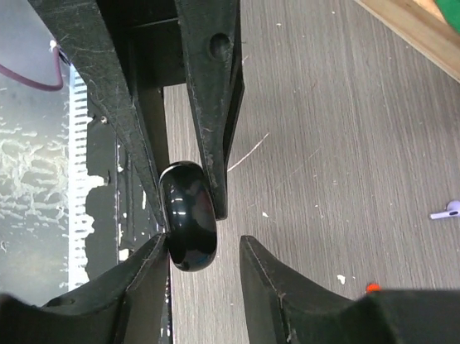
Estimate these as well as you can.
How far must you still advance to be level with the lilac earbud? No need to be exact. Use a full sentence.
In the gripper's forward direction, the gap from the tips to the lilac earbud measures 12 centimeters.
How far should you strafe to line up with the lilac earbud? No need to be exact. Use a full sentence.
The side-to-side move that centers the gripper on the lilac earbud is 26 centimeters right.
distance from fingertips to the glossy black round puck-shaped case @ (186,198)? No need to be exact. Use a full sentence.
From the end effector fingertips to the glossy black round puck-shaped case it is 3 centimeters.
